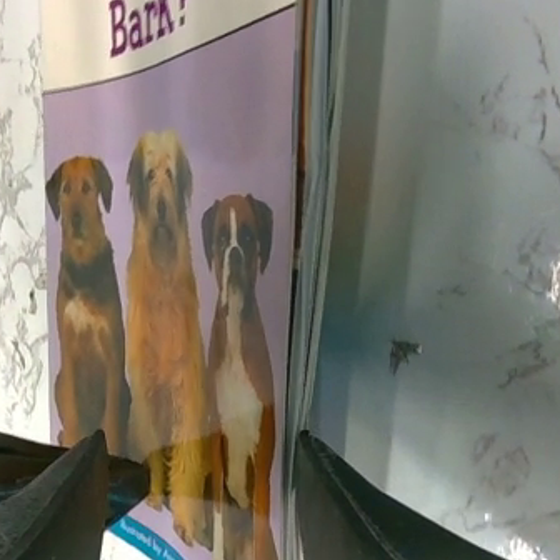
The approach depth from the fingertips to the dog book at <169, 60> is about 8.8 cm.
In the left-right direction, the dog book at <169, 60> is displaced from the claw by 0.8 cm to the left.
